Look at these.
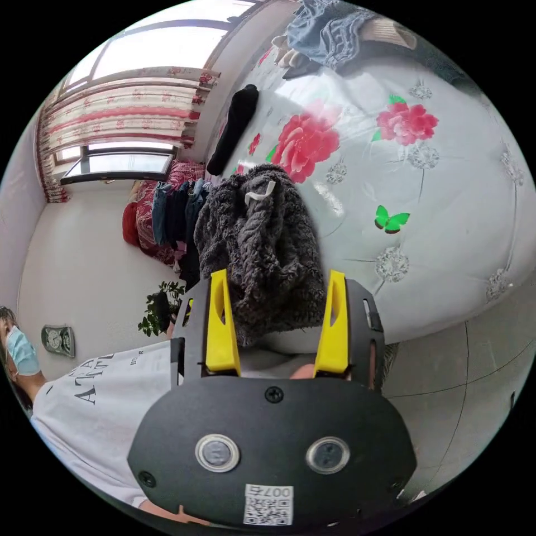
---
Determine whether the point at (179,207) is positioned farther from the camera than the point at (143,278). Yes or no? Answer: No.
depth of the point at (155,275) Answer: 1329mm.
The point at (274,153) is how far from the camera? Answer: 300mm.
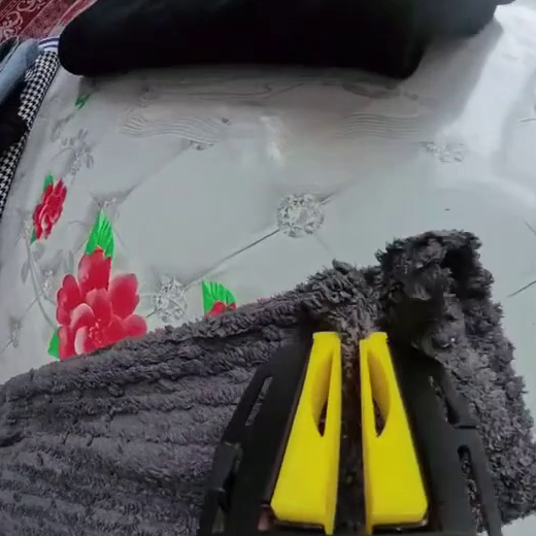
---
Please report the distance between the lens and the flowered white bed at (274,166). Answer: 217mm.
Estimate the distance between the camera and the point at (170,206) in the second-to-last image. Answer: 711mm.
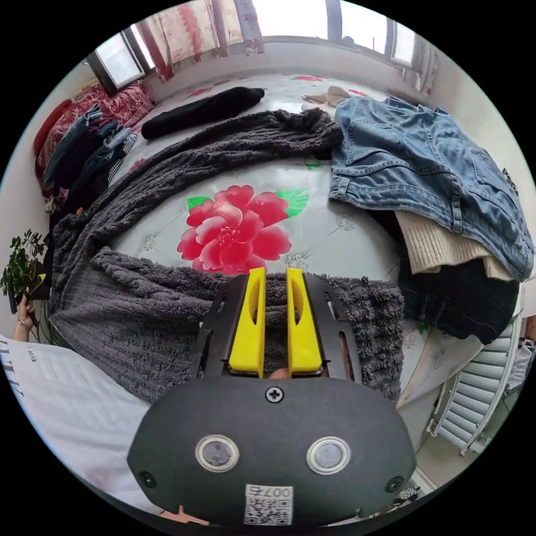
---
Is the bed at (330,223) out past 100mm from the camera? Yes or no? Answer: Yes.
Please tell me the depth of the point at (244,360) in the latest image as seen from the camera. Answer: 61mm.
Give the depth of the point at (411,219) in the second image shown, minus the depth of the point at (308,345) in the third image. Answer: 111mm.
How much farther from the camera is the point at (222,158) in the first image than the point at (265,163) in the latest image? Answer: 380mm.
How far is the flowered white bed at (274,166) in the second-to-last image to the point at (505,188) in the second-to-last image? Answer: 167mm.
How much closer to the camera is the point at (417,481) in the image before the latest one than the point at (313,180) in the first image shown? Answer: 163mm.
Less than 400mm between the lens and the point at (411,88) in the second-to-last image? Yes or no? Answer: Yes.
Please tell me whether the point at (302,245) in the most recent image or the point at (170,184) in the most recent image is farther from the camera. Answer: The point at (170,184) in the most recent image.
